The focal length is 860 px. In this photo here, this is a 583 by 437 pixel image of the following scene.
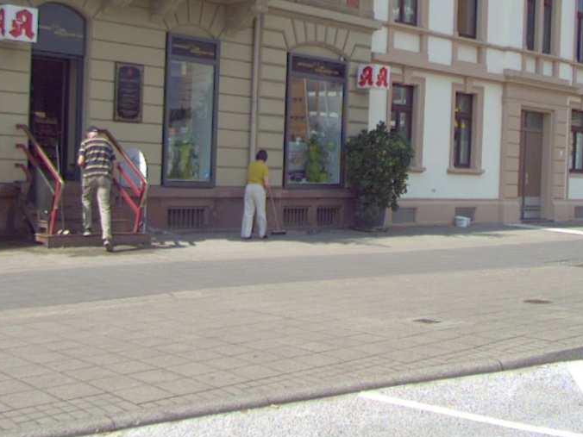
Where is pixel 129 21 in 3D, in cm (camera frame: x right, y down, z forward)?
(-287, -334, 1486)

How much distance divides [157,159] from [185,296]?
6.89 meters

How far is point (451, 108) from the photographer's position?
71.4ft

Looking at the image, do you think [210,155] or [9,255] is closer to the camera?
[9,255]

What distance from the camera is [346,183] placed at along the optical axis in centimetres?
1898

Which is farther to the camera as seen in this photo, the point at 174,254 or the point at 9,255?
the point at 174,254

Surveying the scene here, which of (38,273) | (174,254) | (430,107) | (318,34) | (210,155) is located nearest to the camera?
(38,273)

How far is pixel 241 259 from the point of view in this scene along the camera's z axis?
12.3 meters

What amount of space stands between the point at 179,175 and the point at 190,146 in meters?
0.63

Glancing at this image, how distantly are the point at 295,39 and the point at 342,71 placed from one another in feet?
5.16

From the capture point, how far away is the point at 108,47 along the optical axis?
47.8ft

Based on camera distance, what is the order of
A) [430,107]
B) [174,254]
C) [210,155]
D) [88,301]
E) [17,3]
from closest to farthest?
[88,301] < [174,254] < [17,3] < [210,155] < [430,107]

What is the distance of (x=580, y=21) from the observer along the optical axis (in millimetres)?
26351

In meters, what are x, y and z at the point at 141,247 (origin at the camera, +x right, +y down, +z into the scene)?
(-2.31, 0.44, 13.01)

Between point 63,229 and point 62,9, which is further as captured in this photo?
point 62,9

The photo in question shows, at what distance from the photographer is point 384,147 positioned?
18.0 m

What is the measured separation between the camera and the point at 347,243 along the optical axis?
1586 centimetres

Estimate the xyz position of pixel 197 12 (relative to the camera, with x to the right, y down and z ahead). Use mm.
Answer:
(-1770, -3742, 15893)

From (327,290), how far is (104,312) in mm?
2863

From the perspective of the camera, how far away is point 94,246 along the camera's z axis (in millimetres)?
12885

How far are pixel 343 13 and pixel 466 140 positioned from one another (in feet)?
19.5

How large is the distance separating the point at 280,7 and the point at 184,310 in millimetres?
10458

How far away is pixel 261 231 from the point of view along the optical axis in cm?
1600
